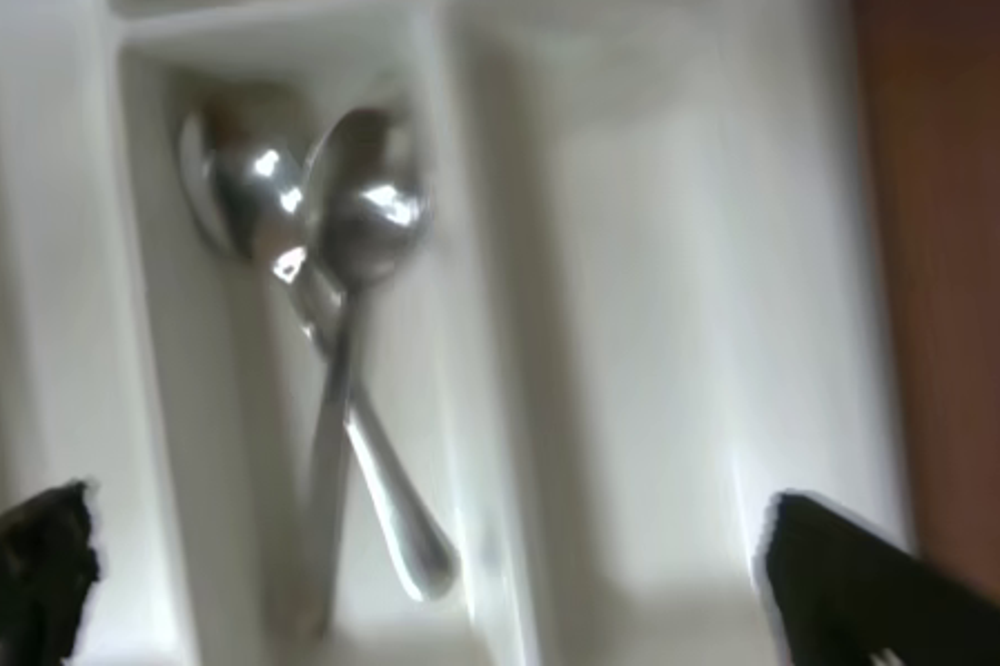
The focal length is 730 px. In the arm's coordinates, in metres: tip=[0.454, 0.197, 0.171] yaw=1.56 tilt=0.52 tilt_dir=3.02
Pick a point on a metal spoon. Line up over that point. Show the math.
Metal spoon: at (368, 201)
Where the gripper would land: (394, 396)
Gap right in the picture: about -0.010 m
Gap up in the picture: about 0.071 m
Picture right, in the arm's axes = (cos(yaw), sin(yaw)) = (cos(1.56), sin(1.56)) = (0.011, 1.000)
Picture up, in the arm's axes = (-sin(yaw), cos(yaw)) = (-1.000, 0.011)
Move = gap right * picture right + gap up * picture up = -0.010 * (0.011, 1.000) + 0.071 * (-1.000, 0.011) = (-0.071, -0.009) m
Target = tip + move = (0.454, 0.197) + (-0.071, -0.009) = (0.383, 0.188) m
Distance to move = sqrt((-0.071)^2 + (-0.009)^2) = 0.072 m
Lined up before moving (within 0.02 m)? 0.072 >= 0.02, so no
